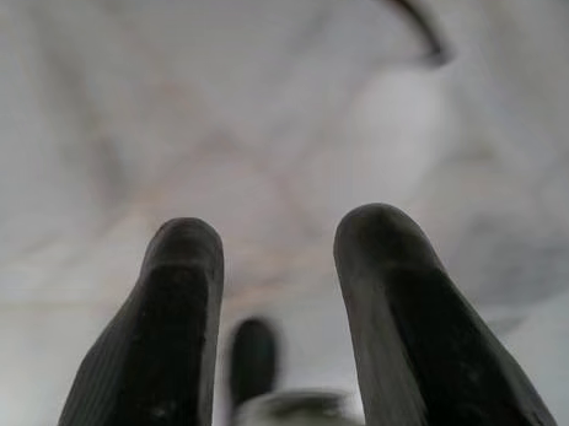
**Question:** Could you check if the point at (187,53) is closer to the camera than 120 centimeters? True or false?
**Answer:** True

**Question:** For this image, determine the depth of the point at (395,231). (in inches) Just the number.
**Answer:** 3.7

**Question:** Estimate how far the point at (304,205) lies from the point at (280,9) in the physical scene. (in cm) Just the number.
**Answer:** 29.9

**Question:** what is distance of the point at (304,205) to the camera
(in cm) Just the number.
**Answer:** 67.5

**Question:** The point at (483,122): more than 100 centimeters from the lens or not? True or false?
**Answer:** False

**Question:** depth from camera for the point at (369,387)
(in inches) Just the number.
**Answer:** 3.0

